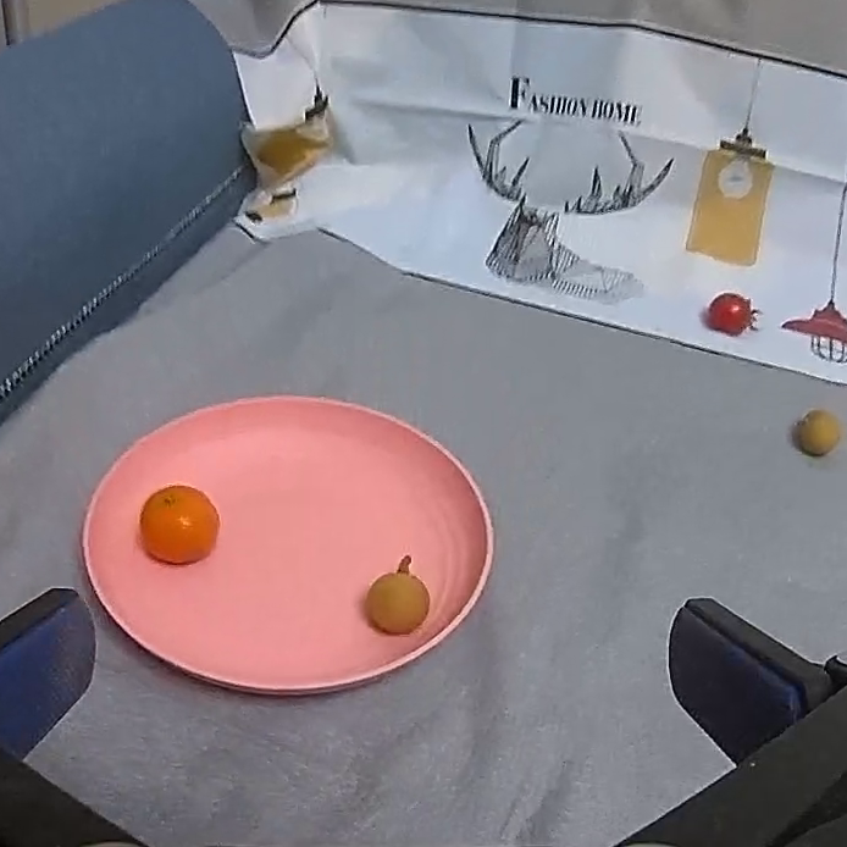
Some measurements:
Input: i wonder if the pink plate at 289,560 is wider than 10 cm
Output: yes
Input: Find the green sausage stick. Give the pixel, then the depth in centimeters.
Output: I don't see the green sausage stick anywhere in the frame.
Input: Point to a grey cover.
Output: 613,548
